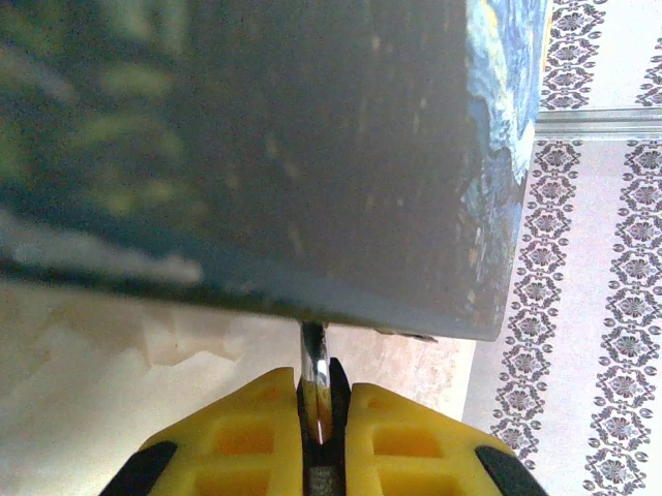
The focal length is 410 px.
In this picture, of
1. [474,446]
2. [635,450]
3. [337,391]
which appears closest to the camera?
[474,446]

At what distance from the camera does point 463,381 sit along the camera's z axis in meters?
0.576

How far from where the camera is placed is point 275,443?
6.5 cm

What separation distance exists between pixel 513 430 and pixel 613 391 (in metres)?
0.156

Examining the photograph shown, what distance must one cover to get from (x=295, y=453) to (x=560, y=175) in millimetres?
780

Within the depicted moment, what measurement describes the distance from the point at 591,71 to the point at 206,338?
0.699m

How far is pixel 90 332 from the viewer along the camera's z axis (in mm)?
91

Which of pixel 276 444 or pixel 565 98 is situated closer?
pixel 276 444

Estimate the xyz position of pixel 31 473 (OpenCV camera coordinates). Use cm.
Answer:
(-6.1, 4.7, 8.4)

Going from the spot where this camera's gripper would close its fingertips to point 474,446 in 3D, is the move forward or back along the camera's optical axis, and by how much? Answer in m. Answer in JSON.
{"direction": "back", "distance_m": 0.031}

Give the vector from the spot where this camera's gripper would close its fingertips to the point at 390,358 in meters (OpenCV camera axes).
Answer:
(0.044, 0.039, 0.184)

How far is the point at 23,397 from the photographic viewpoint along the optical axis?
8.1 centimetres

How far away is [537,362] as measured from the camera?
2.120ft

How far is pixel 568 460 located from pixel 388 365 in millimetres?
510

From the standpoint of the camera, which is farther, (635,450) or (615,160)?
(615,160)

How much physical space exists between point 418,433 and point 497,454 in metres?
0.014

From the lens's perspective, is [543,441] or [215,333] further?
[543,441]

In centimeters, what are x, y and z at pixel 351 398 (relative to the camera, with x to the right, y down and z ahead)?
(0.5, 2.9, 8.0)

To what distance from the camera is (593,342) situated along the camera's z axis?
62.0 cm

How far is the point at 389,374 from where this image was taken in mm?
280

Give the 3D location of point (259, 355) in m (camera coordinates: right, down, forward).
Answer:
(-0.024, 0.038, 0.148)

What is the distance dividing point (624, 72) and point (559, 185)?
0.616 feet

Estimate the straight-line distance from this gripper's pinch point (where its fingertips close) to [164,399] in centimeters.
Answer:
4.9

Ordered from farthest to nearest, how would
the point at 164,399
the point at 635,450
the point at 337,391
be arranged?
the point at 635,450
the point at 164,399
the point at 337,391

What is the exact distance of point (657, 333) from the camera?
588 millimetres

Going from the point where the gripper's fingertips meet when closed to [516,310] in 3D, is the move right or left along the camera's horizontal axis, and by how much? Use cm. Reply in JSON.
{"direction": "right", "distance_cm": 32.2}

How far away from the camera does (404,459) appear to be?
0.060 meters
